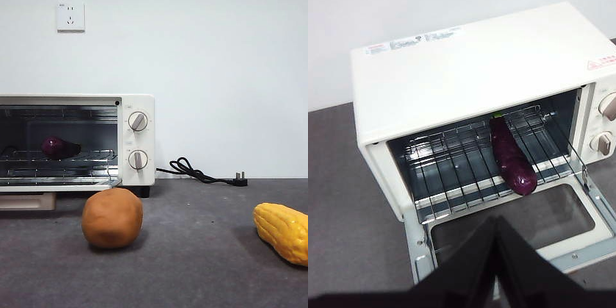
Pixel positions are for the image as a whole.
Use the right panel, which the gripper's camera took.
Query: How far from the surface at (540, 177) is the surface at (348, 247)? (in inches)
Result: 12.5 in
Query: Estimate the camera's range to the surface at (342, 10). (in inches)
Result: I'd estimate 25.2 in.
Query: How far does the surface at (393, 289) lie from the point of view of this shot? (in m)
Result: Looks like 0.479 m.
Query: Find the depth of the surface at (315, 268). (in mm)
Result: I'd say 517 mm.
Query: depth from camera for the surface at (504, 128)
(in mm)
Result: Close to 508 mm.
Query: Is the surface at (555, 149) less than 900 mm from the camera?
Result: Yes
